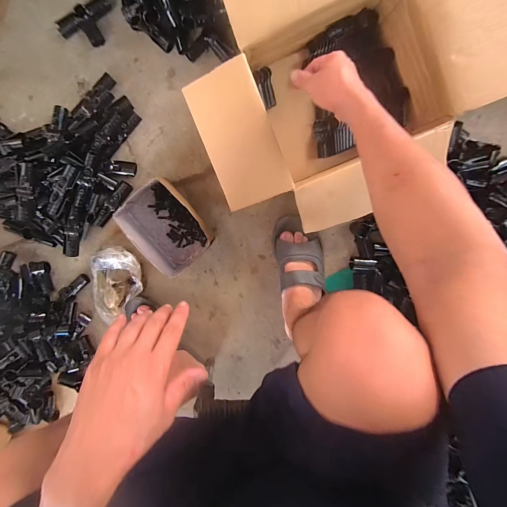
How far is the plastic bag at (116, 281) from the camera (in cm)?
69.8
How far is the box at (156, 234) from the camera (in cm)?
65.3
